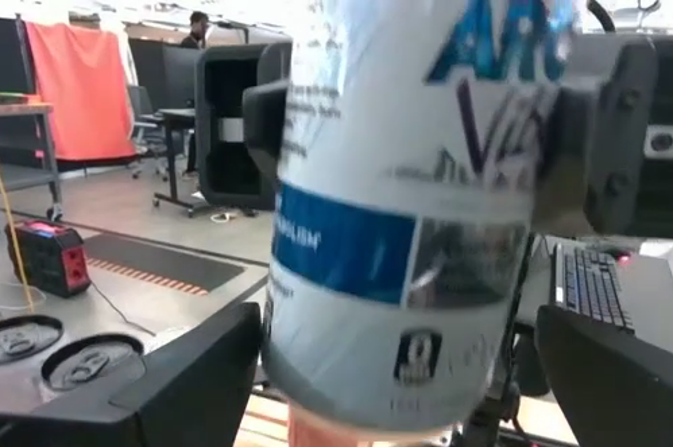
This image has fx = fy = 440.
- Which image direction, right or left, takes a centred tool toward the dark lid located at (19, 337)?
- left
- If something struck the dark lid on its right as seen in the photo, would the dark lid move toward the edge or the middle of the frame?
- the edge
